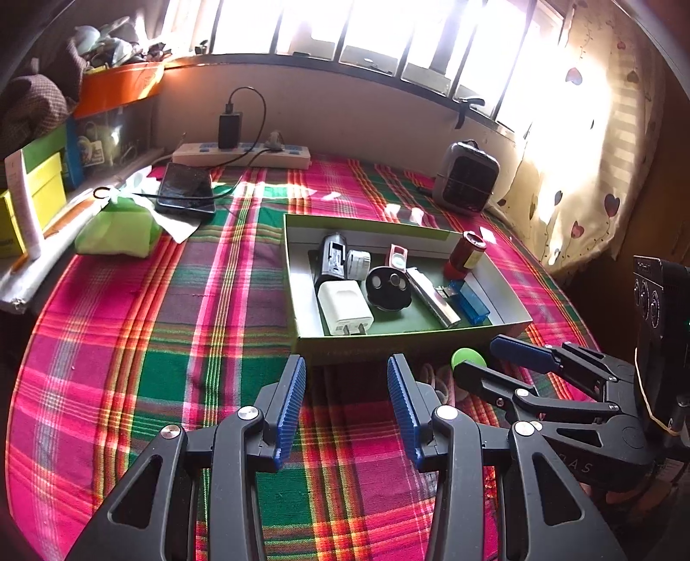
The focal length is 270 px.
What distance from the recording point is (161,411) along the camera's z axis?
0.129m

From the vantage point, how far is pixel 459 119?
49.7cm

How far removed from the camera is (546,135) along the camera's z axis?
0.452m

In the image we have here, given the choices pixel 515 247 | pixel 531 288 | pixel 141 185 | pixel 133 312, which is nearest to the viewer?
pixel 133 312

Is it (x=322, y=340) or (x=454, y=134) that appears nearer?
(x=322, y=340)

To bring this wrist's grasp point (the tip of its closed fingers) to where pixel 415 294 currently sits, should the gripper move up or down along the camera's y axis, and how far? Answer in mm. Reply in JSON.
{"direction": "up", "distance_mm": 34}

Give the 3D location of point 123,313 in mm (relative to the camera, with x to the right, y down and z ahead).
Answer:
(-184, 17, 165)

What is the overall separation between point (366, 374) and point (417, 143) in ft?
1.878

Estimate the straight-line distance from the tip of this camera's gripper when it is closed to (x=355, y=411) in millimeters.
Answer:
58

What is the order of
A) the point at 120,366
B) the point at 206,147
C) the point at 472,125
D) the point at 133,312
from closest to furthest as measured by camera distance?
the point at 120,366
the point at 133,312
the point at 206,147
the point at 472,125

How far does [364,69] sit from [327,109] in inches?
4.97

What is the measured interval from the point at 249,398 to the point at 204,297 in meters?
0.096

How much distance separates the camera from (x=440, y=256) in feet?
1.075

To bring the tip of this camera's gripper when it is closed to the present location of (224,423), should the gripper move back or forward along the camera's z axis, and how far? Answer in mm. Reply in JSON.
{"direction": "back", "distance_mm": 60}

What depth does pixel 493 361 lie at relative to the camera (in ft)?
0.740

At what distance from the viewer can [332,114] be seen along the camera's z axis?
1.586ft

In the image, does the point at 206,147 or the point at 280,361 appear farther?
the point at 206,147

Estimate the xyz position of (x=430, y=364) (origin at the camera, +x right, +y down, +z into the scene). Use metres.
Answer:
(0.072, 0.059, 0.207)

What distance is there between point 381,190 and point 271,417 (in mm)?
448

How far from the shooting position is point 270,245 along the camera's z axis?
0.863ft

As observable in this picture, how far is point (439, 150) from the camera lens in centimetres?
56.1

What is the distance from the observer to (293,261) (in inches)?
10.00

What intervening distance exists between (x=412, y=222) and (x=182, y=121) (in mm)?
543

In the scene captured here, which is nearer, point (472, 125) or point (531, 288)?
point (531, 288)

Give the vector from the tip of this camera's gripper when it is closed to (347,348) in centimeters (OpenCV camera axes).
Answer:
(0.2, 0.1, 4.0)

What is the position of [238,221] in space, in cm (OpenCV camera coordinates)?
(-12.2, -8.3, 28.1)

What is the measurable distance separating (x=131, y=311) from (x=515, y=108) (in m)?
0.888
